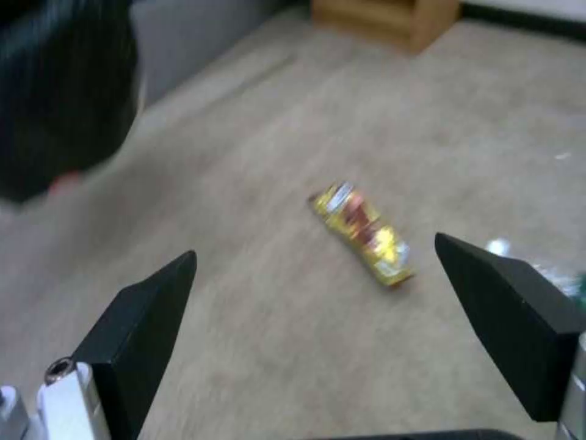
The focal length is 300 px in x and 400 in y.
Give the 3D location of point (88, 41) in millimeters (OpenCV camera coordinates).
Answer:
(-182, -118, 267)

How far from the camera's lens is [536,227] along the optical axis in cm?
47.1

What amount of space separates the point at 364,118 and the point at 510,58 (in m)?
0.475

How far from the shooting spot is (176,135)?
696mm

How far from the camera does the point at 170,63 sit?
828 millimetres

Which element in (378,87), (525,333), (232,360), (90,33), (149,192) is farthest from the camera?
(378,87)

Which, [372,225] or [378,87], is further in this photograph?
[378,87]

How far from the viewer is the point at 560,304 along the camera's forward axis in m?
0.078

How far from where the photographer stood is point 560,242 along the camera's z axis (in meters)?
0.451

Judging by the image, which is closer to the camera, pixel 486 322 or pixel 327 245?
pixel 486 322

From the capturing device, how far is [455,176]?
55.2 cm

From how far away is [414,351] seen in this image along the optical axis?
369mm

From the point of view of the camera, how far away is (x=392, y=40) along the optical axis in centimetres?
91.9

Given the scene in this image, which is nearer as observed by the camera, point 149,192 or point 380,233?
point 380,233

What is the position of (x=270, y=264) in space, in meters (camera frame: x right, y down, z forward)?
(-0.033, 0.055, 0.463)

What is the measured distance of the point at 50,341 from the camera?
0.408 m

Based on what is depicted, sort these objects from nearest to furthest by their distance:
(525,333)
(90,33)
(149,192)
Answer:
(525,333) → (90,33) → (149,192)

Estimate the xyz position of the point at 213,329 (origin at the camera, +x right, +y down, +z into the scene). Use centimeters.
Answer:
(-10.6, 11.3, 40.5)

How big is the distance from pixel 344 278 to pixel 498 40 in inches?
33.07

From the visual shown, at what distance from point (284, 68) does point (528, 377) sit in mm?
871

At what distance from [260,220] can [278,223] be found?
31 mm

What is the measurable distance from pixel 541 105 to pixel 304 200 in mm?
578

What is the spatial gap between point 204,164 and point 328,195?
0.268 m
